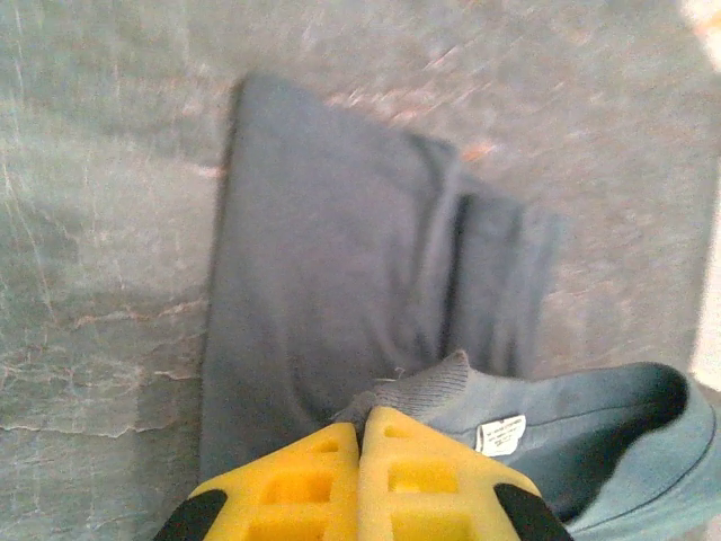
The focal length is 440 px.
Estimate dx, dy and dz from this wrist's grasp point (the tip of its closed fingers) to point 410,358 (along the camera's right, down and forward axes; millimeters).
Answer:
(29, 12, 144)

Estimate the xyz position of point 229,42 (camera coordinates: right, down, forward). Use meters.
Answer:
(-0.049, -0.090, 0.173)

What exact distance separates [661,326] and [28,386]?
0.517m

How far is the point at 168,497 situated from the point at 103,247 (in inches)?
3.90

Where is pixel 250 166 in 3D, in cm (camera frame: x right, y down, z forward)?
(-4.3, -4.3, 18.1)

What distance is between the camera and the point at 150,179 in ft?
0.523

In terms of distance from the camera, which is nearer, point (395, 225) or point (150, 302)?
point (150, 302)

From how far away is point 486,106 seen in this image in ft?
0.867

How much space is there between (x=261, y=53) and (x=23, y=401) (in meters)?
0.154

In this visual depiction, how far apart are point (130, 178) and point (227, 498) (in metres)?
0.130

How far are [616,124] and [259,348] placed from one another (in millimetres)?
346

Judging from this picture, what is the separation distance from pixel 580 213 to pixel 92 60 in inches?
12.76

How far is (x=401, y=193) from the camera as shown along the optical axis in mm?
230

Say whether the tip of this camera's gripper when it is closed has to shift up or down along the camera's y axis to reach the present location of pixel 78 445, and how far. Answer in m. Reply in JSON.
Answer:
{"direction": "down", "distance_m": 0.025}

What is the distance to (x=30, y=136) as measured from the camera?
0.454 ft

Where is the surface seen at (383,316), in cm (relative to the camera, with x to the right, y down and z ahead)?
(1.5, 2.3, 22.8)

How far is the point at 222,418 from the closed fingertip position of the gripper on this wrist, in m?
0.107

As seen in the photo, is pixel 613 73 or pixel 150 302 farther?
pixel 613 73

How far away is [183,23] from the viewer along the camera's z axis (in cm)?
16.2

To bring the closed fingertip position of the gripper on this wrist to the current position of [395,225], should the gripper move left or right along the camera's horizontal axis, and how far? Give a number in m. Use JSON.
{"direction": "right", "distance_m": 0.020}

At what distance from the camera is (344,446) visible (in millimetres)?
77

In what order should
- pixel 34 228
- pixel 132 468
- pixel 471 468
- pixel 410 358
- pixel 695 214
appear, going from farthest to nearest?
pixel 695 214
pixel 410 358
pixel 132 468
pixel 34 228
pixel 471 468

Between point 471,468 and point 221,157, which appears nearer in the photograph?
point 471,468

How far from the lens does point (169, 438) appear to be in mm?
169

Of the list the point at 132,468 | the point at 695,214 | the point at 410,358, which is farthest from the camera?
the point at 695,214

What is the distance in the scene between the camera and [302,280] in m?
0.199

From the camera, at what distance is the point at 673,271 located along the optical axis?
452 mm
